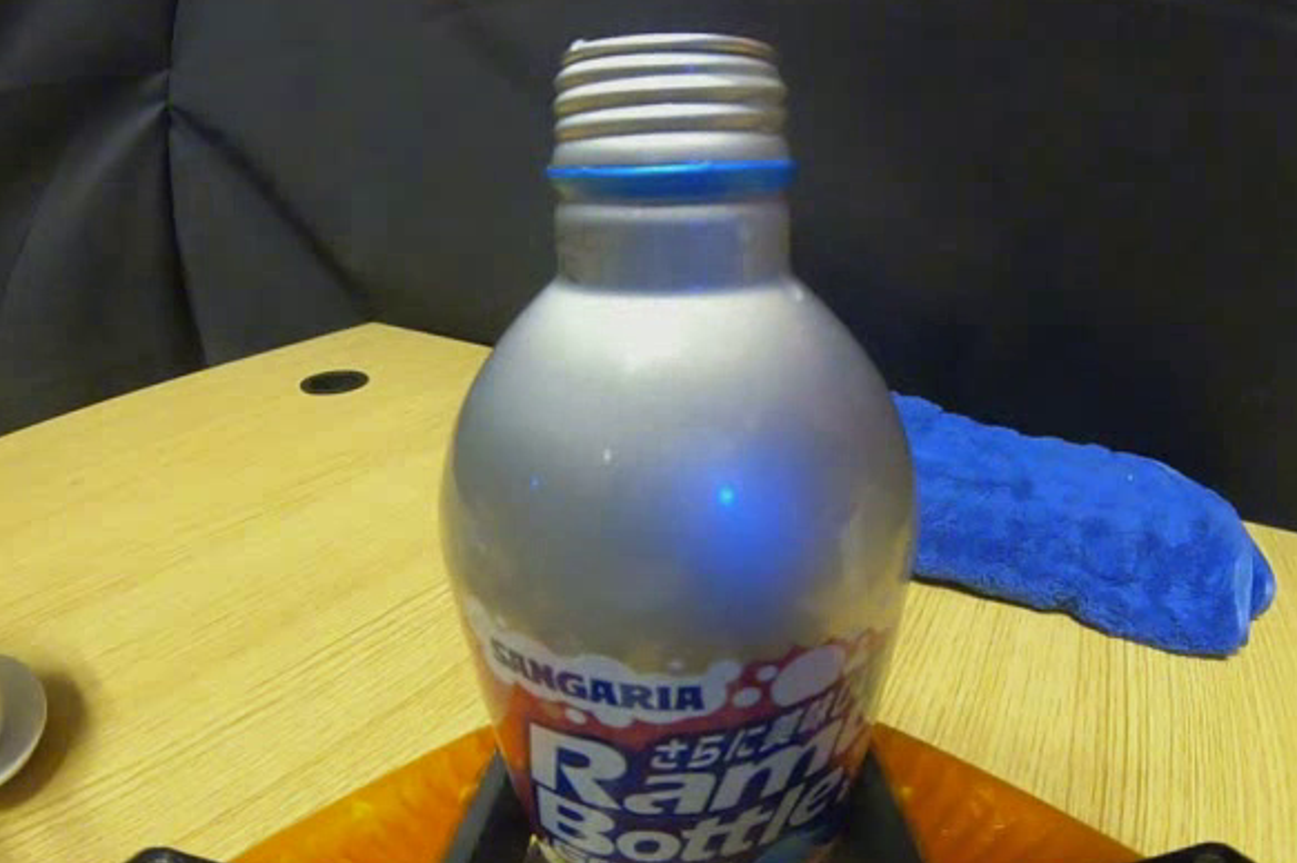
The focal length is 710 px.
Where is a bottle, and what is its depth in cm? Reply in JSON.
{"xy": [677, 461], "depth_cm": 6.8}
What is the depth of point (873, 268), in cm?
33.6
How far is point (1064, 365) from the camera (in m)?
0.307
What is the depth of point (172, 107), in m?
0.533
